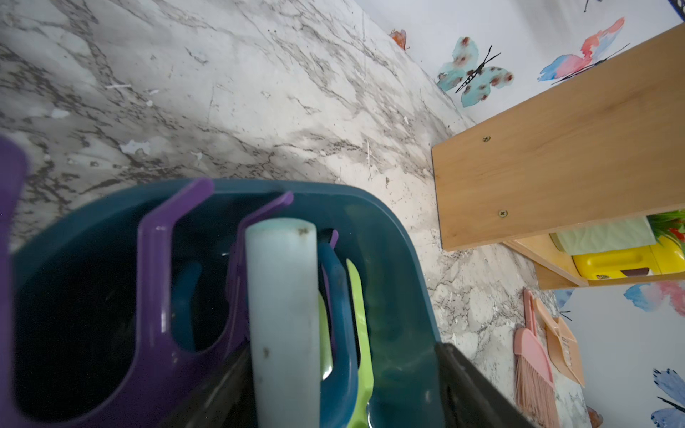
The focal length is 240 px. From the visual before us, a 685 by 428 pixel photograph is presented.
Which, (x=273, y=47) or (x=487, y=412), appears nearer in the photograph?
(x=487, y=412)

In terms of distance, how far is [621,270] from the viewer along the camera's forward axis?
14.72 inches

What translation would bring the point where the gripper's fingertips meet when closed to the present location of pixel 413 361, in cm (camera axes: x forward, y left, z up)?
(5.9, -4.3, -3.6)

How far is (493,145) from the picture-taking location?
288 mm

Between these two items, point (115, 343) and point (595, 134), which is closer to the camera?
point (115, 343)

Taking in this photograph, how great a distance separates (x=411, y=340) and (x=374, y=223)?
0.07m

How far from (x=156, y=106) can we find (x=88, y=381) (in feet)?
0.42

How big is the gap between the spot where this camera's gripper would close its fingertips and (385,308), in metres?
0.08

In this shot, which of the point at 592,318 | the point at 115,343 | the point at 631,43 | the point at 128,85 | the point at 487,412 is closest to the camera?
the point at 487,412

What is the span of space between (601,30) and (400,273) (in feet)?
1.79

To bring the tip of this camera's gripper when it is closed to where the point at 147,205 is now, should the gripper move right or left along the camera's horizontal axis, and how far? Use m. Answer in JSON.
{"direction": "left", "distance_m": 0.062}

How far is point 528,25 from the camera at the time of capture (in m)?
0.38

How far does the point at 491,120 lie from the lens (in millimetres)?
299

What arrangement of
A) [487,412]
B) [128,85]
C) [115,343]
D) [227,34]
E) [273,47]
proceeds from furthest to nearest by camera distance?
1. [273,47]
2. [227,34]
3. [128,85]
4. [115,343]
5. [487,412]

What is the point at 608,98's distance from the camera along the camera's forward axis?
0.23 m

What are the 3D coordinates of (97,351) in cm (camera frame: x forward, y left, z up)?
(9.4, 9.8, -4.9)

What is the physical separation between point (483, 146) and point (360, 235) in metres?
0.23

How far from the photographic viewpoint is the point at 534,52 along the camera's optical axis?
416mm

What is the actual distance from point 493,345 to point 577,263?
23.9 cm

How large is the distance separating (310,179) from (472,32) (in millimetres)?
390

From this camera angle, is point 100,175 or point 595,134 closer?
point 100,175

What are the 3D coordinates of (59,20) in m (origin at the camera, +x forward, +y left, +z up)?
(0.122, 0.145, 0.094)

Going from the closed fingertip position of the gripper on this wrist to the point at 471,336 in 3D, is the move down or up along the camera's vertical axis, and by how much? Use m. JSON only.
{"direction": "down", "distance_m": 0.083}

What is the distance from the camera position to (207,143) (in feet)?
0.50

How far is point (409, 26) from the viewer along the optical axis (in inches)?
14.76

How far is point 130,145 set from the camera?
12.7 cm

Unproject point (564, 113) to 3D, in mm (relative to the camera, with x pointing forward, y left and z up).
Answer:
(246, -224, 101)
